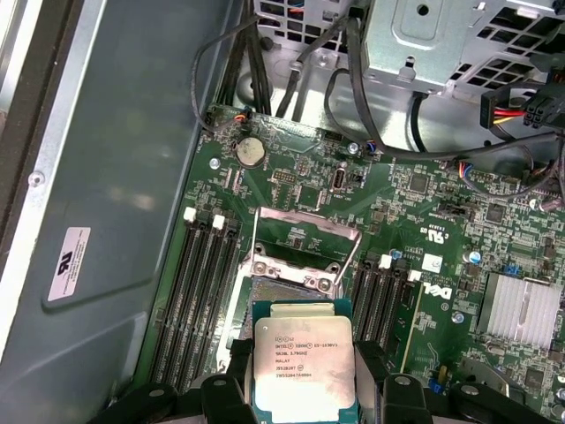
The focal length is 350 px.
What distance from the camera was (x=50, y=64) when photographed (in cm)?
10.6

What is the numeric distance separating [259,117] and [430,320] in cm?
19.0

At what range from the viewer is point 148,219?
21.1 centimetres

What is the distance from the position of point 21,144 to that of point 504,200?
0.916 feet

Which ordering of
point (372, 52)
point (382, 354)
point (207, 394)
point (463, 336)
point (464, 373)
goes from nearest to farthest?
point (207, 394), point (382, 354), point (372, 52), point (464, 373), point (463, 336)

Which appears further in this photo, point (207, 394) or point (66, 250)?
point (66, 250)

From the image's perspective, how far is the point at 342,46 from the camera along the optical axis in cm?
25.4

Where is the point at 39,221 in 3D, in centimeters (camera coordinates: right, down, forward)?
(-7.4, 0.1, 10.4)

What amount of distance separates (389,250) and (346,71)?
13.9cm

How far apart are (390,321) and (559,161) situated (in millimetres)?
161

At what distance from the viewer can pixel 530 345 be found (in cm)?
24.2

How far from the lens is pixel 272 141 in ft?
0.83

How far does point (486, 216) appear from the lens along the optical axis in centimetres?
24.8

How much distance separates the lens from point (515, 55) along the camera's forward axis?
215 millimetres

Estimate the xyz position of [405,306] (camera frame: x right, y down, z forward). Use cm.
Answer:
(8.1, 5.9, 22.9)

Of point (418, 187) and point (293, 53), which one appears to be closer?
point (418, 187)

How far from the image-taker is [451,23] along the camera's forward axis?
173mm

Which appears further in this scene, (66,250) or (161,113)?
(161,113)

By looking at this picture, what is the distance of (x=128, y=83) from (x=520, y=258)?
0.27m

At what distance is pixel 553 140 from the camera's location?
0.25 m

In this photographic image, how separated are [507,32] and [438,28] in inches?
2.29

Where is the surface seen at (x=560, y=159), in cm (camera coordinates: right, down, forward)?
(19.1, -3.9, 23.7)

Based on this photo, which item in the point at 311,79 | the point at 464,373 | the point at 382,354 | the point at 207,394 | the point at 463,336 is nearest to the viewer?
the point at 207,394
